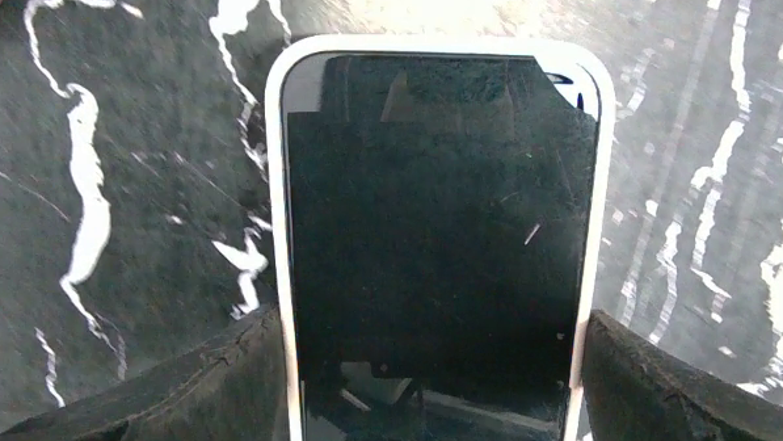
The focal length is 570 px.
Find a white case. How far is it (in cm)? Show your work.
Location: (438, 263)
Edges: (280, 299), (592, 299)
Apparent size = 592 − 280 = 312 px
Actual size ≈ 7.5 cm
Distance = focal length × actual size / apparent size = 570 × 7.5 / 312 = 13.7 cm
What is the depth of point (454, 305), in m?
0.136
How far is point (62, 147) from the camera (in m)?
0.130
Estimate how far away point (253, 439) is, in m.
0.115
